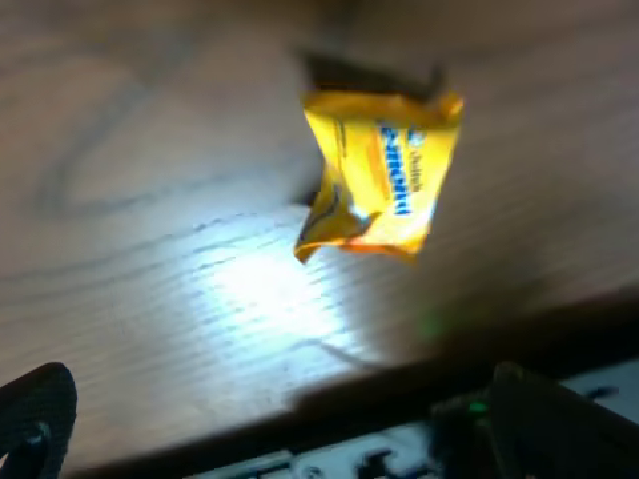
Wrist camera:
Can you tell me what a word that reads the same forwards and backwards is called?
A word that reads the same forwards and backwards is called a palindrome.
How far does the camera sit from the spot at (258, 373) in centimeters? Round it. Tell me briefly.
Roughly 23 centimetres.
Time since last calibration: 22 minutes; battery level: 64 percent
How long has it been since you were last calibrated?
It has been 22 minutes since my last calibration.
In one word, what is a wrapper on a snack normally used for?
Packaging
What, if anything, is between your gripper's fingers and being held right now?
Nothing, it's empty
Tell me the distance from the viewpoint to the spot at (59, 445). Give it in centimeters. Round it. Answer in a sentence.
The depth is 8 centimetres.
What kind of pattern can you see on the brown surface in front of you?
Wood grain
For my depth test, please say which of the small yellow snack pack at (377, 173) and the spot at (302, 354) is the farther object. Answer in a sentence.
The spot at (302, 354) is deeper.
